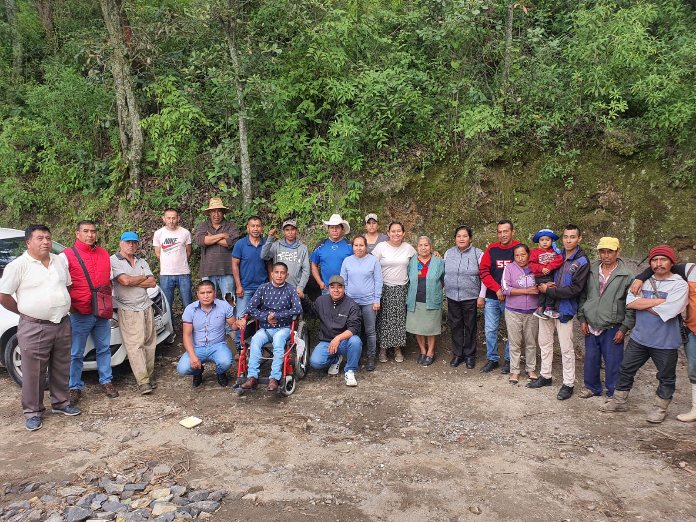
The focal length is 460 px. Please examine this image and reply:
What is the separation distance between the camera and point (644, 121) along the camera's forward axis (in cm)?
680

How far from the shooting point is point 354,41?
319 inches

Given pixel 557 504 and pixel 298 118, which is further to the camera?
pixel 298 118

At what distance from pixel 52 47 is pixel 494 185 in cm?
1161

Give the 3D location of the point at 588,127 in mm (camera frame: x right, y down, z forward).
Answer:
(3721, -2071, 7145)

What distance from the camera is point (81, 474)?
383cm

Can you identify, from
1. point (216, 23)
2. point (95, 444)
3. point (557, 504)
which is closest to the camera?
point (557, 504)

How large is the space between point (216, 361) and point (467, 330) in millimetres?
3248

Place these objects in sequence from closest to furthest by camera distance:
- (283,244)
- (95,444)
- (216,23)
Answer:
(95,444) → (283,244) → (216,23)

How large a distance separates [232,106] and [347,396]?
5.28 meters

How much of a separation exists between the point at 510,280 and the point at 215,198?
13.9 ft

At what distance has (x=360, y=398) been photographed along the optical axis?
5.31 metres

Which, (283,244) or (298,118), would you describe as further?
(298,118)

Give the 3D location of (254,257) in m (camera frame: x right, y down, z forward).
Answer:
(-1.30, -0.05, 6.39)

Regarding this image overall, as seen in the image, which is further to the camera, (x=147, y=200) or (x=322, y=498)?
(x=147, y=200)

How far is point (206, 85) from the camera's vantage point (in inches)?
329

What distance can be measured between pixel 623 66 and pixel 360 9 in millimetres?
4620

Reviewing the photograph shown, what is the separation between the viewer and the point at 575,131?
7246 mm

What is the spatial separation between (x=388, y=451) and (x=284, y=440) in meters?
0.99

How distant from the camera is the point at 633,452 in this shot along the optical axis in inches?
161

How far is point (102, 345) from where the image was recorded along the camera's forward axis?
5371 mm

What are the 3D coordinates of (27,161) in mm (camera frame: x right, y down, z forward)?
(-6893, -2145, 9914)

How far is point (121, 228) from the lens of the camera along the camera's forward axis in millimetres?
8953
